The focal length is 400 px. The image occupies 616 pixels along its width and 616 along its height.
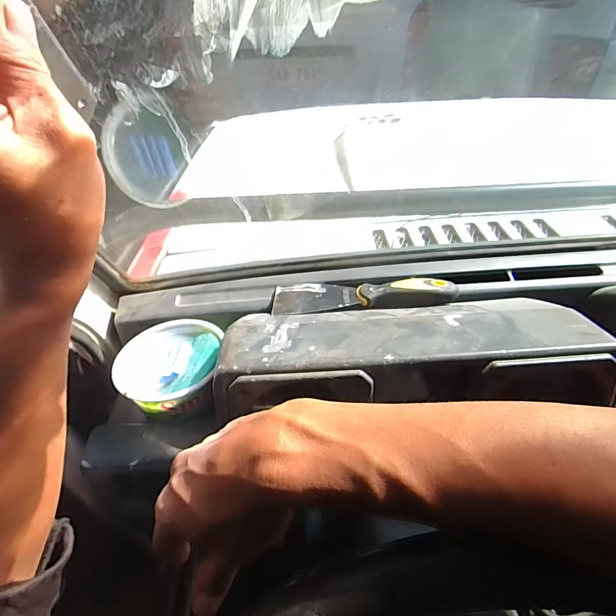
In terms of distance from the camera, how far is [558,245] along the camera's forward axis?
531mm

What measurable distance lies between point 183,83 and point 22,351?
0.504 ft

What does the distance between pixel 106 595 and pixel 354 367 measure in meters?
0.626

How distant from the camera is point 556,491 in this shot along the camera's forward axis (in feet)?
0.448

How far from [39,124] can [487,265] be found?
1.541 feet

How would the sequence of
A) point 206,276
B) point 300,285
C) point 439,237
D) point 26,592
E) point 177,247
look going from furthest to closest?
point 177,247 > point 439,237 > point 206,276 > point 300,285 > point 26,592

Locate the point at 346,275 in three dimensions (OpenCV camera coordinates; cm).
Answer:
(4.8, -4.0, 49.0)

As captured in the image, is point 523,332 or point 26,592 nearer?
point 26,592

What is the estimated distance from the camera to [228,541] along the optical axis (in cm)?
19.6

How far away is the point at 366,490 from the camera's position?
0.161 meters

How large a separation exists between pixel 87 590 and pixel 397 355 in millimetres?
652

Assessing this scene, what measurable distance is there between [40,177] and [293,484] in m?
0.158

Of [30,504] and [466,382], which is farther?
[466,382]

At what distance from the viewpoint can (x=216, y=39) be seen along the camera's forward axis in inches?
7.37

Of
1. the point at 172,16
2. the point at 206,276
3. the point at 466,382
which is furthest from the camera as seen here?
the point at 206,276

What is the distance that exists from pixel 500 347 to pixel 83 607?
718mm

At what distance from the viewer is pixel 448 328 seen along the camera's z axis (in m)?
0.354

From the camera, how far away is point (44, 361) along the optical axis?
0.195 m

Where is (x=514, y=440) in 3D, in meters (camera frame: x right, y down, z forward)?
(0.080, 0.051, 0.152)

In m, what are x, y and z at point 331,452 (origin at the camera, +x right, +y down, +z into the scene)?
(0.010, 0.062, 0.172)

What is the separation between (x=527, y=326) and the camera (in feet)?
1.146

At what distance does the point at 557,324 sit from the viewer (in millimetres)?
350

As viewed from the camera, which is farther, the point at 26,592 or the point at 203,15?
the point at 26,592
